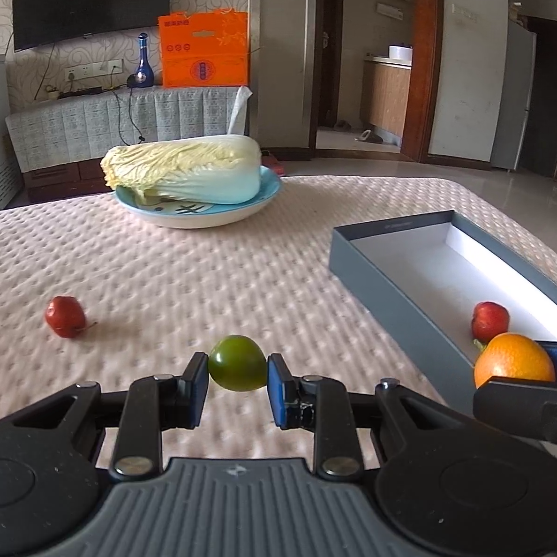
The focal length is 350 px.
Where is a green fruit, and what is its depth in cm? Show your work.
Location: (237, 365)
Opposite edges: (237, 334), (237, 391)
Apparent size = 391 - 334 = 57 px
Physical size ≈ 2.5 cm
Depth = focal length × physical size / apparent size = 350 × 2.5 / 57 = 15.4 cm
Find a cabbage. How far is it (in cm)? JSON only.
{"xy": [204, 169], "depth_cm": 37.7}
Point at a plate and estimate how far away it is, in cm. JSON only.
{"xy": [206, 215], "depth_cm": 34.2}
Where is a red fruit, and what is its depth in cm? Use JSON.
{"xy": [65, 317], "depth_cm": 23.3}
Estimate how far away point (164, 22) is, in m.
1.239
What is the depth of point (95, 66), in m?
1.623
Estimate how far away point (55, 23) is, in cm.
135.1
